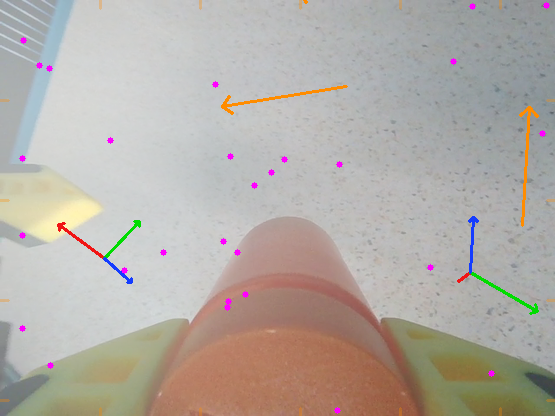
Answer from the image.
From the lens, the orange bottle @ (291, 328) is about 61 mm away.
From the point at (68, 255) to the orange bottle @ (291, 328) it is 529 mm.
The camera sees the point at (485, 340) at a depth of 238 mm.
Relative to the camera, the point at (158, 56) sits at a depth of 457 mm.
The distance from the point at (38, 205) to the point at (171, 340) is 156 mm.
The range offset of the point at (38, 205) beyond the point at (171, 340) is 107 mm.
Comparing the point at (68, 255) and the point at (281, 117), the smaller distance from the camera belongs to the point at (281, 117).
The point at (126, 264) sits 427 mm from the camera.
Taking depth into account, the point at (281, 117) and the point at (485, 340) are 261 mm apart.
